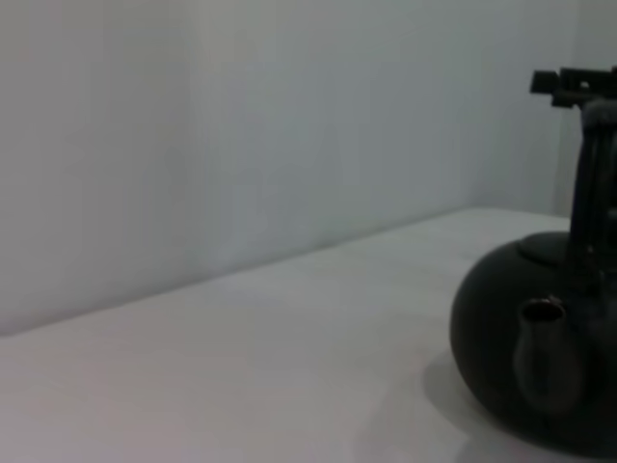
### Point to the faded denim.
The camera can't see the faded denim from here.

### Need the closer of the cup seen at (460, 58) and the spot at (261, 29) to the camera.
I'd need a view that shows the cup, and this one doesn't.

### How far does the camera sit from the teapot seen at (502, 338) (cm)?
The camera is 31.0 cm from the teapot seen at (502, 338).

